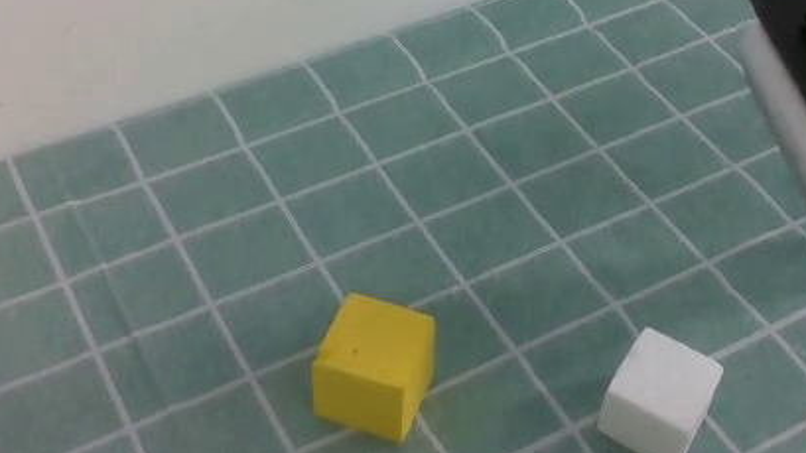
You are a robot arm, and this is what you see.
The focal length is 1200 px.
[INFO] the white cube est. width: 1.3 inches
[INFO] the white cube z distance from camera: 17.2 inches
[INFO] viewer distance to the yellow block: 17.0 inches
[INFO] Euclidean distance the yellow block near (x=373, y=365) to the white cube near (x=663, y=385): 4.1 inches
